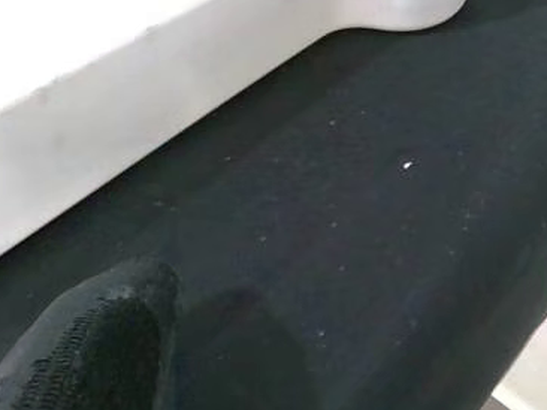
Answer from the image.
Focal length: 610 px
the spot at pixel (221, 186) camera range = 0.148 m
the spot at pixel (221, 186) ↔ the spot at pixel (148, 201) distance = 0.017 m
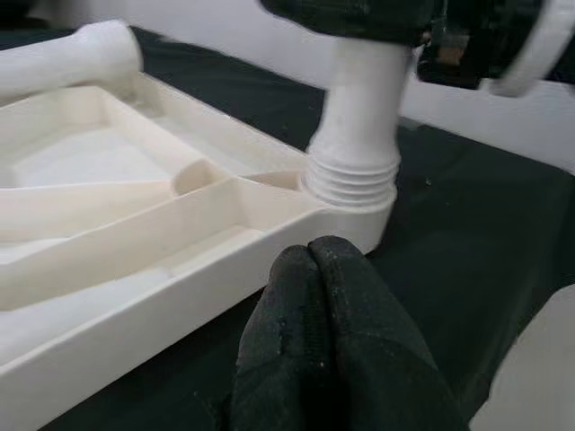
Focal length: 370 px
the spot at pixel (199, 185) camera range = 0.254 m
the spot at pixel (199, 185) ↔ the spot at pixel (64, 153) distance = 0.157 m
